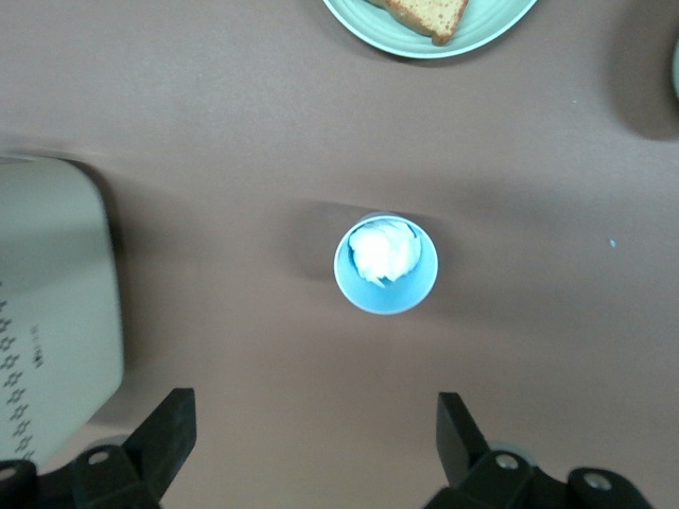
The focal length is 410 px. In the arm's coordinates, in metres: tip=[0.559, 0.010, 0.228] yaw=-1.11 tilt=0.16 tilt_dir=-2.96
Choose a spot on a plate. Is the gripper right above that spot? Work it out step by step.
Plate: at (489, 18)
Going straight down, the gripper lands at: (339, 287)
Offset right in the image ~ 0.119 m
Offset up in the image ~ 0.206 m
Image right, in the arm's axes = (cos(yaw), sin(yaw)) = (cos(-1.11), sin(-1.11)) = (0.445, -0.896)
Image up, in the arm's axes = (-sin(yaw), cos(yaw)) = (0.896, 0.445)
Move = offset right * image right + offset up * image up = 0.119 * (0.445, -0.896) + 0.206 * (0.896, 0.445) = (0.238, -0.015) m
Goal = tip + move = (0.559, 0.010) + (0.238, -0.015) = (0.797, -0.005) m
Distance to move = sqrt(0.238**2 + (-0.015)**2) = 0.238 m
Lined up (within 0.02 m)? 0.238 >= 0.02, so no
